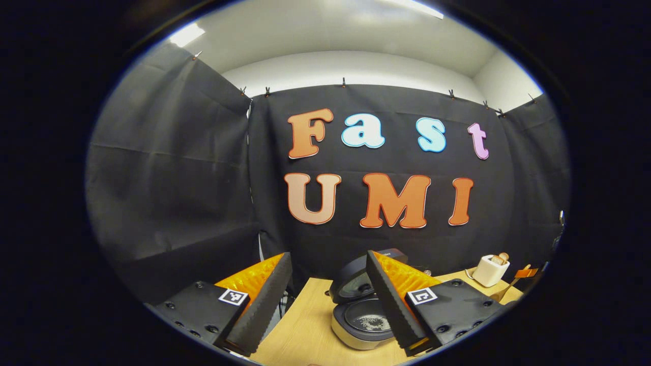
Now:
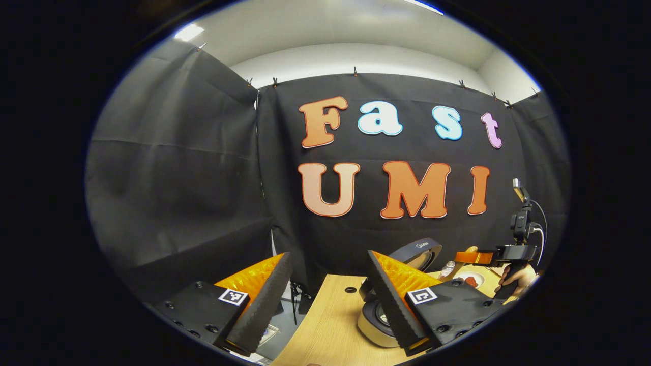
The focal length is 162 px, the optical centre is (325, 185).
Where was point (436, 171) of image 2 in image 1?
[416, 183]
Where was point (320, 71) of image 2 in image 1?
[310, 82]
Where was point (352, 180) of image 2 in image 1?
[334, 190]
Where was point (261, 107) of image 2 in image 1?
[253, 116]
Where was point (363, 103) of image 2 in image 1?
[348, 116]
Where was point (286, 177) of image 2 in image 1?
[273, 185]
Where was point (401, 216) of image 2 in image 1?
[379, 226]
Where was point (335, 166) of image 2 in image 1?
[318, 177]
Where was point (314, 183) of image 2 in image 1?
[299, 192]
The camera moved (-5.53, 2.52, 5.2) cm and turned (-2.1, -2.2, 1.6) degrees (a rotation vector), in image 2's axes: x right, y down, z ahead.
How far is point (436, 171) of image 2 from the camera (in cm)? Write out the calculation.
In image 1: (416, 183)
Lens distortion: too large to triangulate
Estimated depth ≈ 65.1 cm
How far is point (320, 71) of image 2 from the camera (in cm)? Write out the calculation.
In image 1: (310, 82)
Lens distortion: too large to triangulate
Estimated depth ≈ 86.3 cm
